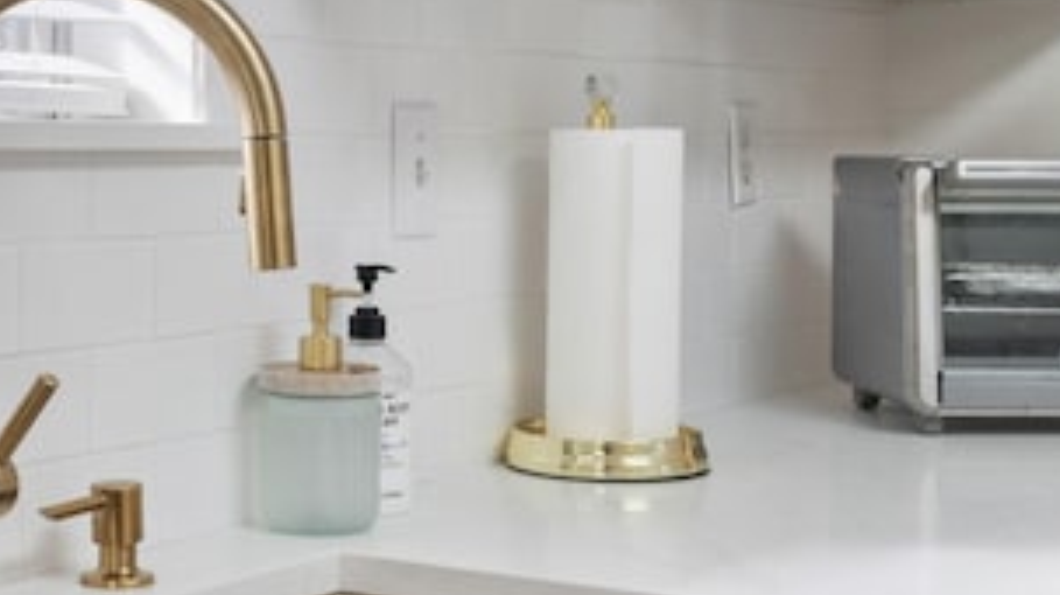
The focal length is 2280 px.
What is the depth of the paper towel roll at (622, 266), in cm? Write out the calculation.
Opposite edges: (616, 127), (612, 442)
Physical span ≈ 28.5 cm
Span in the image = √((616 - 612)² + (442 - 127)²) = 315 px
Distance = focal length · physical span / span in the image = 2280 · 28.5 / 315 = 206.3 cm
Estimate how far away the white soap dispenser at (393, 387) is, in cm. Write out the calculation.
Opposite edges: (362, 262), (402, 509)
Physical span ≈ 20.3 cm
Span in the image = √((402 - 362)² + (509 - 262)²) = 250 px
Distance = focal length · physical span / span in the image = 2280 · 20.3 / 250 = 185.1 cm
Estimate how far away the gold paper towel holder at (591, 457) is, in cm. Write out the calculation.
Opposite edges: (499, 449), (708, 457)
Physical span ≈ 18.8 cm
Span in the image = √((708 - 499)² + (457 - 449)²) = 209 px
Distance = focal length · physical span / span in the image = 2280 · 18.8 / 209 = 205.1 cm
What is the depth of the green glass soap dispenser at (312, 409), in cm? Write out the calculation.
Opposite edges: (314, 283), (314, 536)
Physical span ≈ 19.6 cm
Span in the image = 536 - 283 = 253 px
Distance = focal length · physical span / span in the image = 2280 · 19.6 / 253 = 176.6 cm
